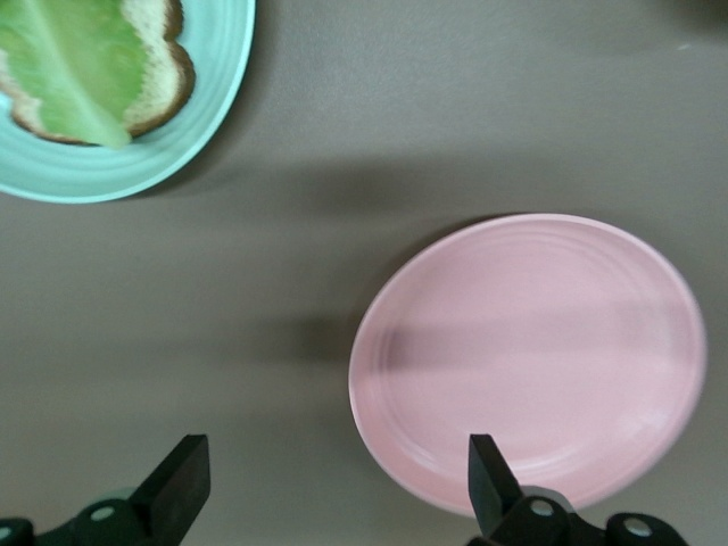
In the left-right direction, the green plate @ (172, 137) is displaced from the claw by 89 millimetres to the left.
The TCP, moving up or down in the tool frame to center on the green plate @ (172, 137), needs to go 128 millimetres up.
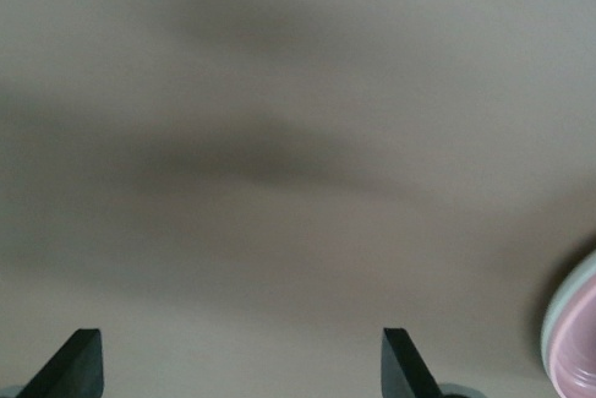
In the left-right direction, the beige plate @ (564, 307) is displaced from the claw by 212 millimetres to the right.
